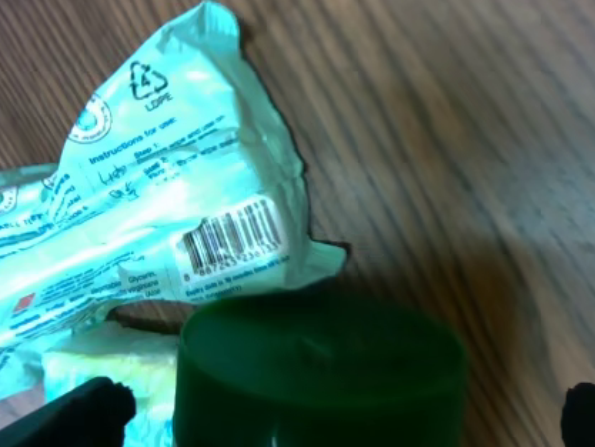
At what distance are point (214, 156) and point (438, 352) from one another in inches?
3.00

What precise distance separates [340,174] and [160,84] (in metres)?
0.054

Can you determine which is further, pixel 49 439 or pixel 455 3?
pixel 455 3

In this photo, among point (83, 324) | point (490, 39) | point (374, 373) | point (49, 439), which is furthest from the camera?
point (83, 324)

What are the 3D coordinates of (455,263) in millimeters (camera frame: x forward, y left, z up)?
(132, -47, -12)

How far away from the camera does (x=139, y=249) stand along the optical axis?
12.5cm

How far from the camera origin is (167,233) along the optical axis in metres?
0.125

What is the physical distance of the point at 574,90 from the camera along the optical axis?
0.118 metres

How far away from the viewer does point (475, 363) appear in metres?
0.134

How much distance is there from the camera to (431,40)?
0.127 meters

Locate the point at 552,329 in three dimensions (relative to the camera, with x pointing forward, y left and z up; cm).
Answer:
(12.7, -7.5, -3.1)

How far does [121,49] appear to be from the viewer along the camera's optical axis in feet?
0.502

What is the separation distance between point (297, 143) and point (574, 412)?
0.327ft

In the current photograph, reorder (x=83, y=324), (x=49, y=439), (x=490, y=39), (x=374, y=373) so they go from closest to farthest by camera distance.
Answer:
(x=49, y=439) < (x=374, y=373) < (x=490, y=39) < (x=83, y=324)

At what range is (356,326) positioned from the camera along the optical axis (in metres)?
0.122

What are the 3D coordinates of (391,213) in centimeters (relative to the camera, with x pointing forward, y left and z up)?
(13.6, -2.8, 0.3)

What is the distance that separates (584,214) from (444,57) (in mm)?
59

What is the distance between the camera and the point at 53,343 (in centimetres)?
14.3

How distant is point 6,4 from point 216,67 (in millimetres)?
85

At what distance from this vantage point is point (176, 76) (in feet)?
0.413

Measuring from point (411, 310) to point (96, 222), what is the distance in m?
0.091
